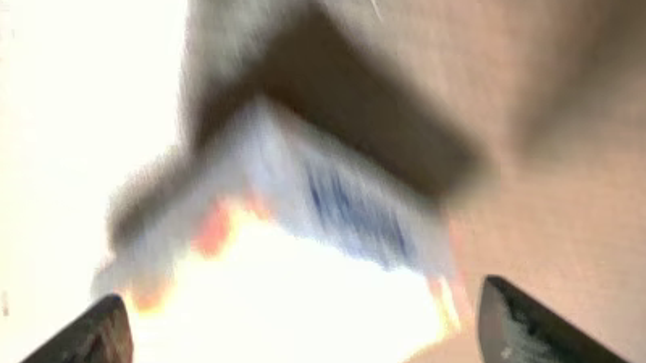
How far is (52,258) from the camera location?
137 millimetres

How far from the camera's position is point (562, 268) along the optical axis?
134mm

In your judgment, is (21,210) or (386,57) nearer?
(386,57)

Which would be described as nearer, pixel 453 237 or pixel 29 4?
pixel 29 4

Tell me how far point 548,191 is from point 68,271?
12.3cm

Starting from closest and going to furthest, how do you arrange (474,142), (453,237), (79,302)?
(474,142)
(453,237)
(79,302)

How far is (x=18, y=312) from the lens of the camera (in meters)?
0.159

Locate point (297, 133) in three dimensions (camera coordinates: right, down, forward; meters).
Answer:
(-0.005, -0.009, 0.101)

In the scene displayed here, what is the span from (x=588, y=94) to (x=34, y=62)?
3.98 inches

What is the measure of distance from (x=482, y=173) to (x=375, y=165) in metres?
0.022

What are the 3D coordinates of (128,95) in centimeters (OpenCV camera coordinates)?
(-3.7, -1.6, 9.7)

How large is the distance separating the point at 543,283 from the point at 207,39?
10.4cm

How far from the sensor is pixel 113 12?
0.276 feet

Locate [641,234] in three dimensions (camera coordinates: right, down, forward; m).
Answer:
(0.072, 0.012, 0.124)

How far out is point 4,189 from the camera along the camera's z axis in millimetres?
117

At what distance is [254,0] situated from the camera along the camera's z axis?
82 mm

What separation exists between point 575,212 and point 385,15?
66 millimetres

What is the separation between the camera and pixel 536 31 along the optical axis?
0.087 m

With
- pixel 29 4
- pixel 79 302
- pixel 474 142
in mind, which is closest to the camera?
pixel 29 4

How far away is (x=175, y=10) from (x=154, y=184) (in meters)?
0.044

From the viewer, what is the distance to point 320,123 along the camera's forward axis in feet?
0.334

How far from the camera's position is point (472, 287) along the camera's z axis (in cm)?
14.2
